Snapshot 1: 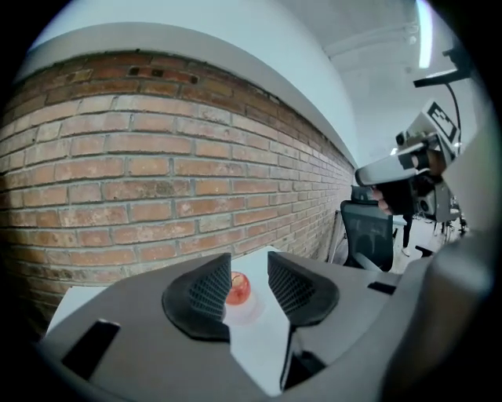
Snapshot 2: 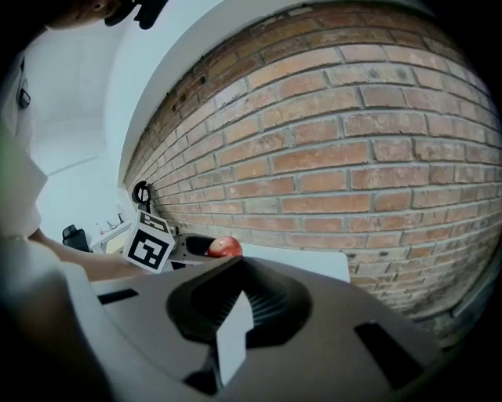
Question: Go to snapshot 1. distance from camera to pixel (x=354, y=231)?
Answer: 25.4 inches

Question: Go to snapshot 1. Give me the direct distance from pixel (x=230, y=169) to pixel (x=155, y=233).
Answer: 11.5 inches

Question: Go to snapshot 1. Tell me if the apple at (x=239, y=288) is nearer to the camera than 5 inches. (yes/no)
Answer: no

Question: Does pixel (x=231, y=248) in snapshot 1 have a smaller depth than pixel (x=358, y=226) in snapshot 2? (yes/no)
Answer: no

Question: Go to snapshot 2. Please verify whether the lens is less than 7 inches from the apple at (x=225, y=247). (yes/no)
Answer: no

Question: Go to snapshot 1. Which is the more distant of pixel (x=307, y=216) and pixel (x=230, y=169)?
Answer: pixel (x=307, y=216)

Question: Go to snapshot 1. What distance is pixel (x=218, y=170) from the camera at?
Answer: 13.9 inches

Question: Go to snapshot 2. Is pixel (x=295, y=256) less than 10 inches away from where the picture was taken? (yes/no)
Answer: no

